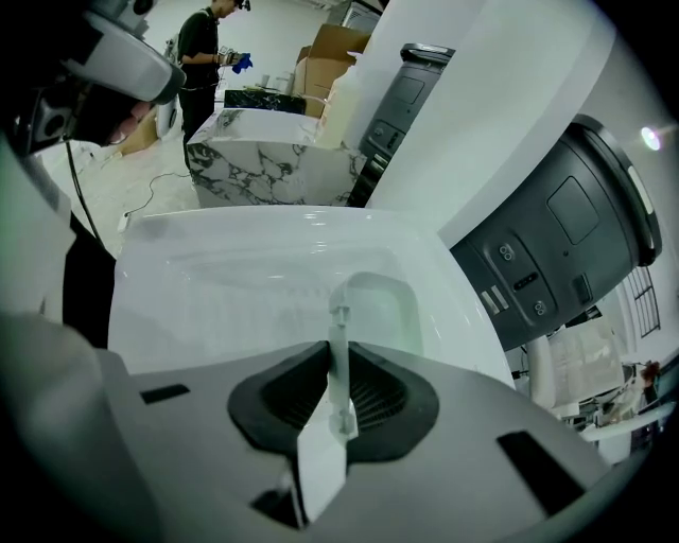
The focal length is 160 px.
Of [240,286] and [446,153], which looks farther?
[446,153]

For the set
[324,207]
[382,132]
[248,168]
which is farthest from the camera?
[382,132]

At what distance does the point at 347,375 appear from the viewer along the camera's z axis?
99mm

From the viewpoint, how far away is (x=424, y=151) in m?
0.268

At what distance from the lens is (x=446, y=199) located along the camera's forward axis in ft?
0.851

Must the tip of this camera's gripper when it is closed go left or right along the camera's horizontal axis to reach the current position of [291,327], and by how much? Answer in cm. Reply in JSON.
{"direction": "left", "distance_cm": 4.0}

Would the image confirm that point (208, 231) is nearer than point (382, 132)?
Yes

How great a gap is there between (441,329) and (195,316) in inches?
11.54

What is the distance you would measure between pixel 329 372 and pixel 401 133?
878 millimetres

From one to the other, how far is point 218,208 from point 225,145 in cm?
22.4

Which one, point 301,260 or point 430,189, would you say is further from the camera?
point 430,189

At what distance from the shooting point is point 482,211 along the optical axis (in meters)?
0.299

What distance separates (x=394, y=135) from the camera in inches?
24.07

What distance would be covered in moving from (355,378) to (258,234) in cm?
16.7

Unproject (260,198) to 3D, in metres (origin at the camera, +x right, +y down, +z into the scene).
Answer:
(-0.220, -0.188, 0.404)

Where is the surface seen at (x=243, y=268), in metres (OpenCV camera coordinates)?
(-0.094, 0.003, 0.145)

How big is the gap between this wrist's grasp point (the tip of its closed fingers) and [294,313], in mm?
64

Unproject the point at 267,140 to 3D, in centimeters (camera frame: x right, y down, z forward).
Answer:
(-15.9, -27.9, 28.6)

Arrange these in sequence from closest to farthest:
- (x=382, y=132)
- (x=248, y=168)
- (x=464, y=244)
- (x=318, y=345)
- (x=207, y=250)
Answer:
(x=318, y=345) < (x=207, y=250) < (x=248, y=168) < (x=464, y=244) < (x=382, y=132)

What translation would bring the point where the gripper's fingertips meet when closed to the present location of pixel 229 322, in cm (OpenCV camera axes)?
(-8.7, -0.4, 1.2)

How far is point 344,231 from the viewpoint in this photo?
0.222m

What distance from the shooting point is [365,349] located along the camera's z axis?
3.74 inches

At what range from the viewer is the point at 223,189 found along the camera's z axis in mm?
328

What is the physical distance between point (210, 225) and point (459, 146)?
0.401 m

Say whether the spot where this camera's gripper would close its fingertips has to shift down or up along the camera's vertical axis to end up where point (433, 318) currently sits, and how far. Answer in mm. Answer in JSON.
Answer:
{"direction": "down", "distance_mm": 24}

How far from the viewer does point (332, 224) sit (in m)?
0.220
